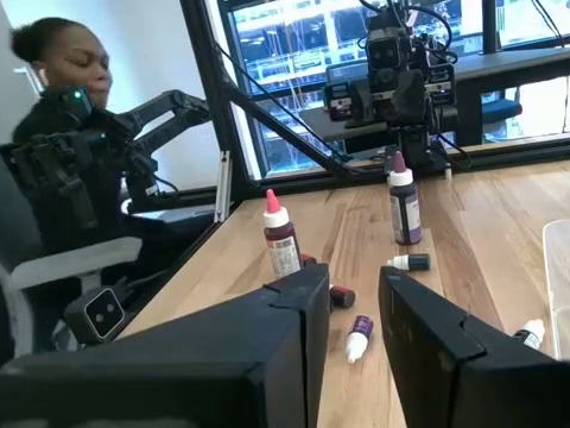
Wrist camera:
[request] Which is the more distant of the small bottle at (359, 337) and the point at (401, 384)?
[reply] The small bottle at (359, 337)
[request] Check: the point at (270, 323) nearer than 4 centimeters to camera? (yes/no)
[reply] No
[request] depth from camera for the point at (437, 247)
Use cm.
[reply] 46.1 centimeters
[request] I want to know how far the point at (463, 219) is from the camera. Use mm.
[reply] 511 millimeters
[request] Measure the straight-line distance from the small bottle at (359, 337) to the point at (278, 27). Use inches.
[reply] 134.6 inches
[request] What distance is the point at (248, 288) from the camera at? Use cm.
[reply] 47.6 centimeters
